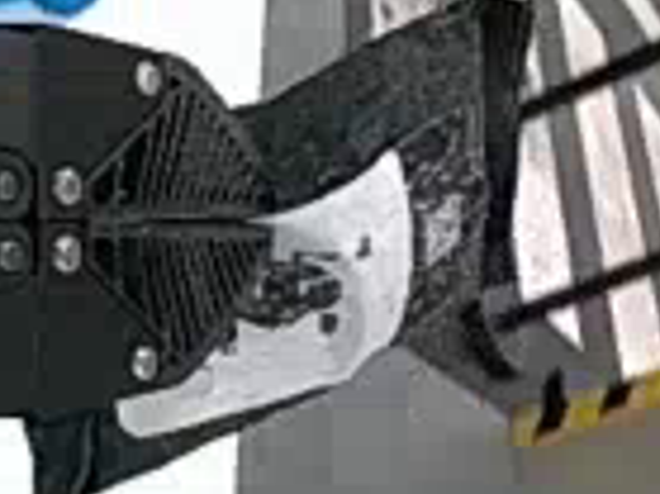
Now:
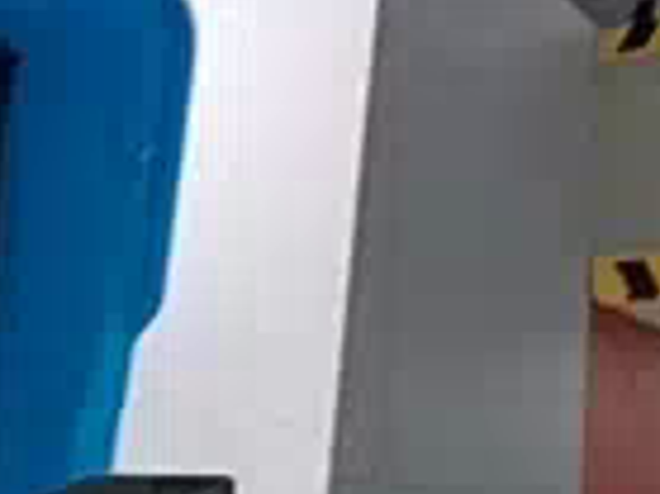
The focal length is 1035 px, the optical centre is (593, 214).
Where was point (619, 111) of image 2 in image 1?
out of view
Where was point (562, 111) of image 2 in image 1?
out of view
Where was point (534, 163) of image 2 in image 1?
out of view
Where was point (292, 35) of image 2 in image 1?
out of view
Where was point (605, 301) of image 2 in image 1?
out of view
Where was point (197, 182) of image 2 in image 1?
out of view
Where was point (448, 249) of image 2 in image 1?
out of view
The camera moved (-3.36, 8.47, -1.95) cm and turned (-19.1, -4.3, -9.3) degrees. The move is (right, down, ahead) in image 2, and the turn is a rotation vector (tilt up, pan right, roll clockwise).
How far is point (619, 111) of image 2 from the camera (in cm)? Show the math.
In image 1: out of view, so can't triangulate
Depth: about 255.7 cm
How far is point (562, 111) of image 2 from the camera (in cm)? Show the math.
In image 1: out of view, so can't triangulate
Depth: about 244.7 cm
